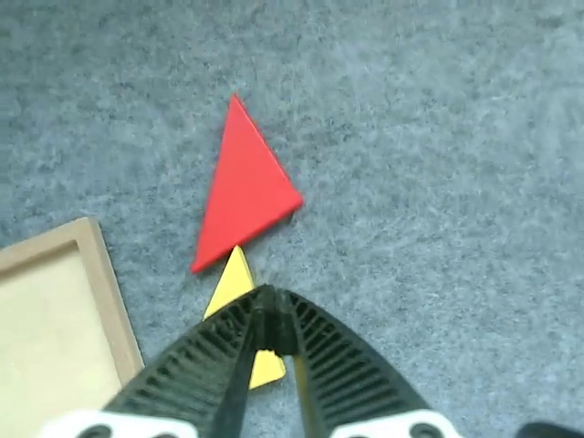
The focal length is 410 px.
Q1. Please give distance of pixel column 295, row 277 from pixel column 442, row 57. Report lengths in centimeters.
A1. Approximately 13.8 cm

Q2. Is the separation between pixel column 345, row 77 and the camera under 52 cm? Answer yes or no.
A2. Yes

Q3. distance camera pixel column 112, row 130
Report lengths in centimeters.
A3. Approximately 22.5 cm

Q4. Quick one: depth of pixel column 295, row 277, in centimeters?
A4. Approximately 21.1 cm

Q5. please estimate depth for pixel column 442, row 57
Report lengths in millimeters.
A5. Approximately 215 mm

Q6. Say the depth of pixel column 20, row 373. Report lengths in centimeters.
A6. Approximately 21.5 cm

